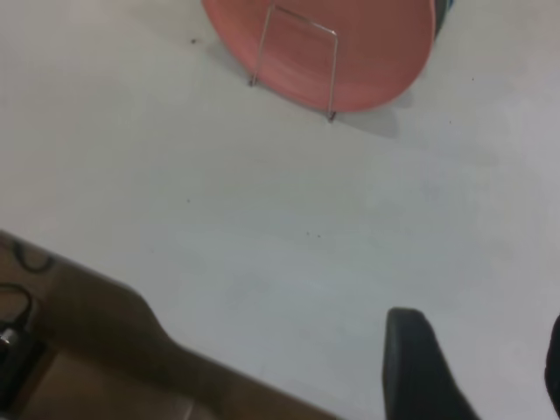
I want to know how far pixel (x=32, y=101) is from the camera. Around 48.2 cm.
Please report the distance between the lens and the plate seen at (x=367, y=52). Around 45.3 cm.
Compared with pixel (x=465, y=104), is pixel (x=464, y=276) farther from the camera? No.
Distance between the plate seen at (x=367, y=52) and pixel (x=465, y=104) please Around 12.2 cm.
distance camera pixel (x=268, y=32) Around 48.6 cm.
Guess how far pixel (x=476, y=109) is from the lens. Around 50.9 cm.
